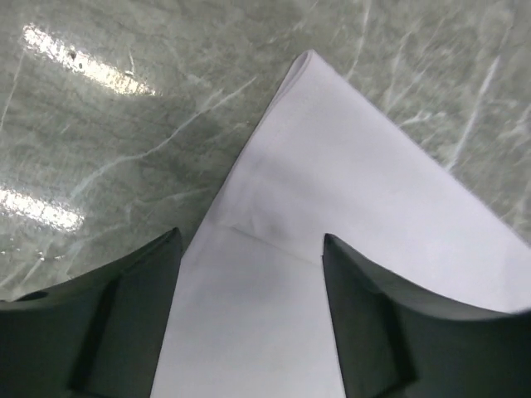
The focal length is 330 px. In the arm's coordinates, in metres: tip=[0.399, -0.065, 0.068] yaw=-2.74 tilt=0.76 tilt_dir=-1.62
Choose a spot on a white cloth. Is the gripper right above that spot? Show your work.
White cloth: pixel (325, 165)
Where the gripper would land: (219, 211)
Error right in the image ~ 0.074 m
Error up in the image ~ 0.026 m
Image right, in the arm's axes = (cos(yaw), sin(yaw)) = (cos(-2.74), sin(-2.74)) = (-0.920, -0.391)
Image up, in the arm's axes = (-sin(yaw), cos(yaw)) = (0.391, -0.920)
Move = error right * image right + error up * image up = 0.074 * (-0.920, -0.391) + 0.026 * (0.391, -0.920) = (-0.058, -0.053) m
Goal = tip + move = (0.399, -0.065) + (-0.058, -0.053) = (0.341, -0.118) m
Length of the move = sqrt((-0.058)**2 + (-0.053)**2) = 0.079 m
Lined up (within 0.02 m)? 0.079 >= 0.02, so no
